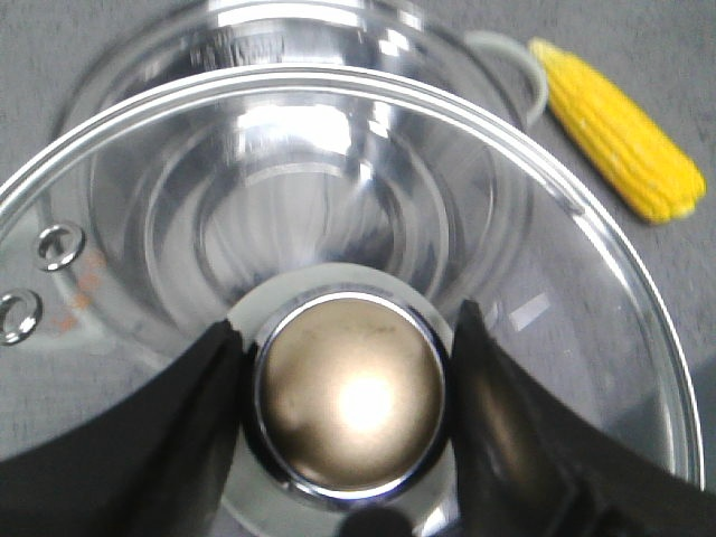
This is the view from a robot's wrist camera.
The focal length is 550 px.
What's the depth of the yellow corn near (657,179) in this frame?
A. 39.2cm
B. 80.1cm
A.
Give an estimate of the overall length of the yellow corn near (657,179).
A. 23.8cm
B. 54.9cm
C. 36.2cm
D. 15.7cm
D.
